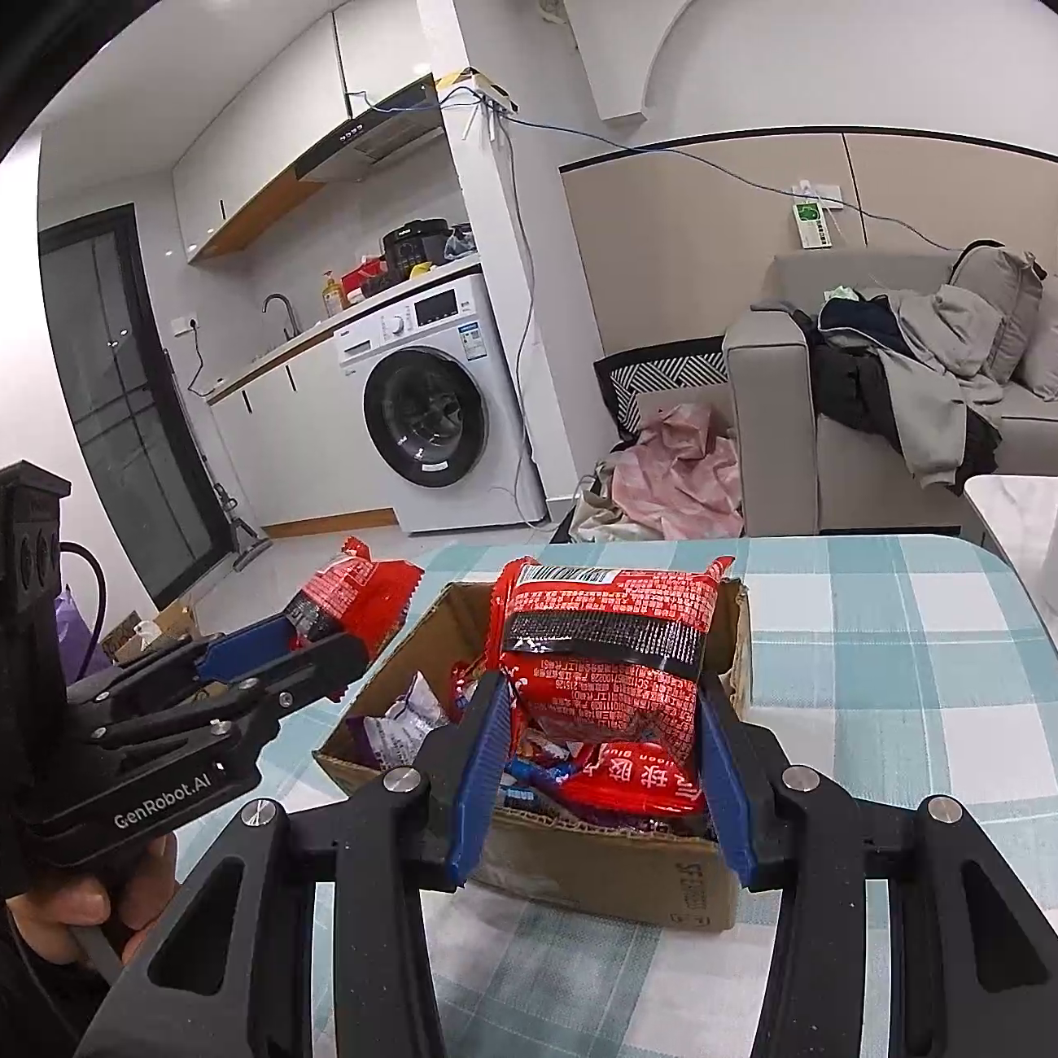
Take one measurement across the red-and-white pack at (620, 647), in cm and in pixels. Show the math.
Physical size ~ 5.4 cm
Endpoints: (489, 622), (701, 663)
Size in pixels = sqrt((701 - 489)**2 + (663 - 622)**2) = 216 px
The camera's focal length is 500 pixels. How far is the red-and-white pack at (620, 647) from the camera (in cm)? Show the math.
Depth = focal length * physical size / size in pixels = 500 * 5.4 / 216 = 12.5 cm
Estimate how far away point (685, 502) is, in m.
1.748
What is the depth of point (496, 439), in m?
1.730
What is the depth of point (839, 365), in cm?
105.6
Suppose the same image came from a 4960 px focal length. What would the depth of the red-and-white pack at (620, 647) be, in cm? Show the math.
Depth = focal length * physical size / size in pixels = 4960 * 5.4 / 216 = 124.0 cm
